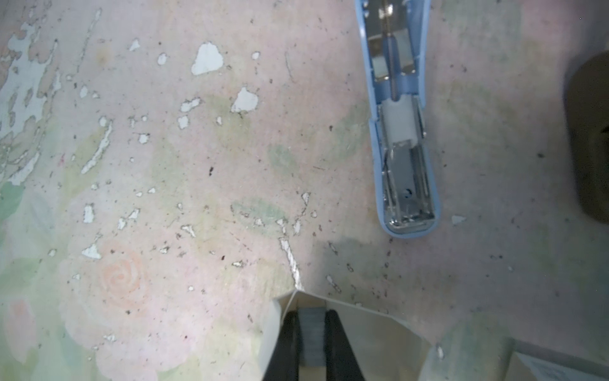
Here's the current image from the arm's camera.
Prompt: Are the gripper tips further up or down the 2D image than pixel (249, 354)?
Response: up

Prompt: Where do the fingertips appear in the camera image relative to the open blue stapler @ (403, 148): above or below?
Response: below

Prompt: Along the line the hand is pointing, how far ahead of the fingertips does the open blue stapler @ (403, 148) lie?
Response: 35 millimeters

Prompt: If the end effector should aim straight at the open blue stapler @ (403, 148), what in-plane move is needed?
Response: right: 44 millimeters and up: 63 millimeters

